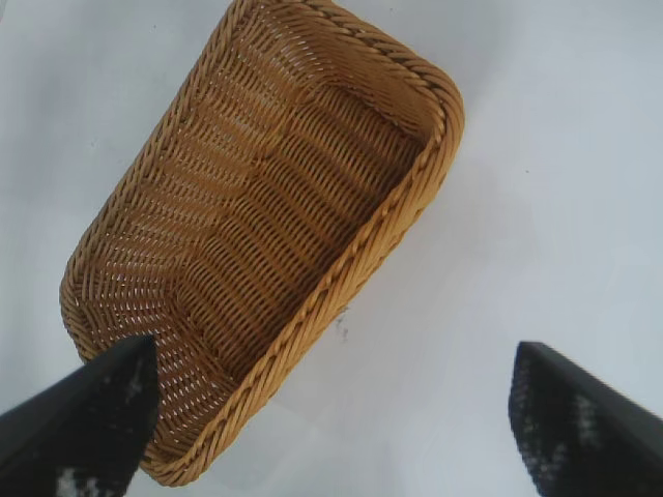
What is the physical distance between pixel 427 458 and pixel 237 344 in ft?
0.51

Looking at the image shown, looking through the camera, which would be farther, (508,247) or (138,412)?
(508,247)

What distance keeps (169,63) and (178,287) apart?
7.84 inches

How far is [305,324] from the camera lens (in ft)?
0.90

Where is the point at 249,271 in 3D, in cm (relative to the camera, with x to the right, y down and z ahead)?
(-5.6, 2.4, 38.9)

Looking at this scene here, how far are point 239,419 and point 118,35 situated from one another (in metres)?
0.39

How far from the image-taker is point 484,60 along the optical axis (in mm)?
329

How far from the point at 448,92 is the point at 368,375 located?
0.18 metres

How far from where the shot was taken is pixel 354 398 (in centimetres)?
34.0

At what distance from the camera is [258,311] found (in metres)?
0.38

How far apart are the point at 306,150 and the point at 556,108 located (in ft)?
0.54

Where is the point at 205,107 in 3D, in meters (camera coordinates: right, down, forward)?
(-0.078, -0.087, 0.347)

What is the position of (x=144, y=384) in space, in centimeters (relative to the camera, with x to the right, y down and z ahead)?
(-3.8, 3.0, 11.2)

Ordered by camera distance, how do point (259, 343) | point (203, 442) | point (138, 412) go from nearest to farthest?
1. point (138, 412)
2. point (203, 442)
3. point (259, 343)

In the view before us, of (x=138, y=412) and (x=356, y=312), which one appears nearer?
(x=138, y=412)

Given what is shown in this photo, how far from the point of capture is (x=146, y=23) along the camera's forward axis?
48.5 centimetres

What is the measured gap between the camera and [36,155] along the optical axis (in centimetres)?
55.0

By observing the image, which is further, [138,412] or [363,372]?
[363,372]

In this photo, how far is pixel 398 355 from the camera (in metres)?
0.33

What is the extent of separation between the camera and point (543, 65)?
1.022ft

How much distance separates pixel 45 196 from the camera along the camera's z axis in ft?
1.76

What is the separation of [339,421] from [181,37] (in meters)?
0.34

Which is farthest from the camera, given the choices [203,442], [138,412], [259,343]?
[259,343]
